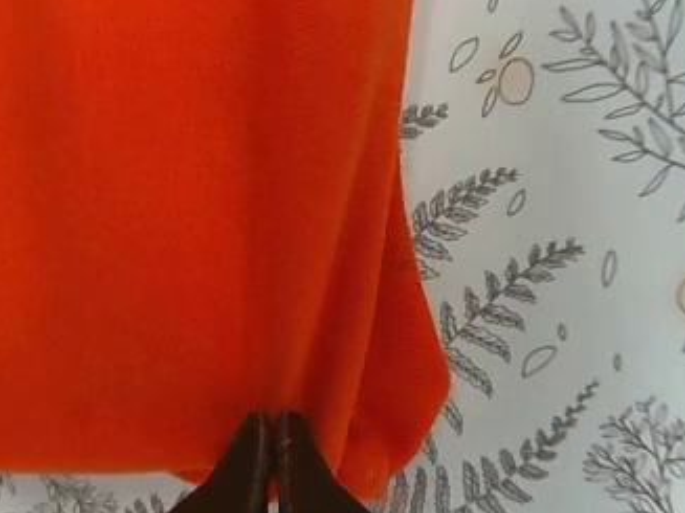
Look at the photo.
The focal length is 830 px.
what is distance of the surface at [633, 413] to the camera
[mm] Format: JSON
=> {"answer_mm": 170}
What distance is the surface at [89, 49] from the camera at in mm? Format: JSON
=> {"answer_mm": 142}
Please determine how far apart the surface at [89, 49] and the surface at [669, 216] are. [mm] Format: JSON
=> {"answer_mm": 112}
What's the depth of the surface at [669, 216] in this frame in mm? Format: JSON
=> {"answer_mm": 163}
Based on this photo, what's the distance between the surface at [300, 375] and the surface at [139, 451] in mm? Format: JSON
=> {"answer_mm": 35}
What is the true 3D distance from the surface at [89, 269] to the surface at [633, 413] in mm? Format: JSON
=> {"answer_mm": 112}
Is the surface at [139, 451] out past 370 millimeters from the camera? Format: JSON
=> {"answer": false}
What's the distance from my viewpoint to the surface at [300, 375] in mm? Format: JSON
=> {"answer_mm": 152}
